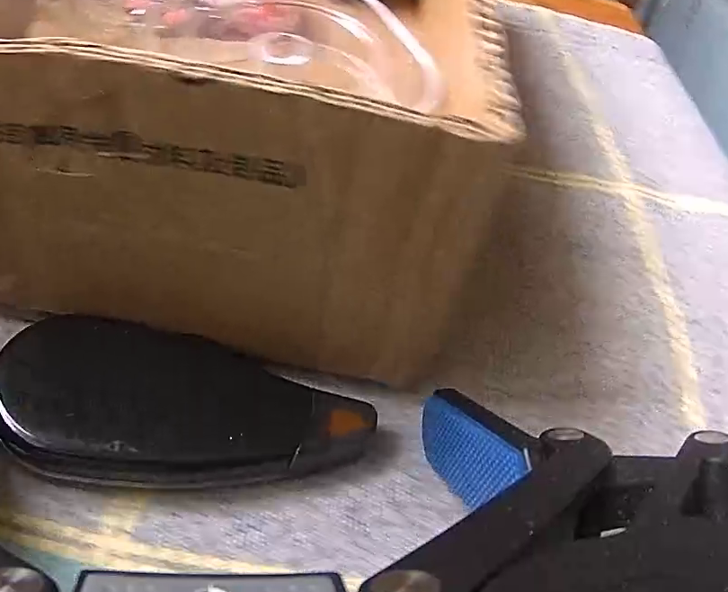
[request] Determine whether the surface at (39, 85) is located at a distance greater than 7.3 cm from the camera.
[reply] yes
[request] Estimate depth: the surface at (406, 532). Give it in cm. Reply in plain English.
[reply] Relative to the camera, the surface at (406, 532) sits at a depth of 14.5 cm.
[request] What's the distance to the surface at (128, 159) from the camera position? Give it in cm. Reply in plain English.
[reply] From the lens, the surface at (128, 159) is about 11.7 cm away.
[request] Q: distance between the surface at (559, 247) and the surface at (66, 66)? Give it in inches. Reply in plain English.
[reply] distance from the surface at (559, 247) to the surface at (66, 66) is roughly 6.6 in
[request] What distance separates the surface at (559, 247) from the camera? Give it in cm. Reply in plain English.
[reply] Seen from the camera, the surface at (559, 247) lies at a depth of 21.8 cm.
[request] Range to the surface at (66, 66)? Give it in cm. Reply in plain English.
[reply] The distance from the camera to the surface at (66, 66) is 10.2 cm.
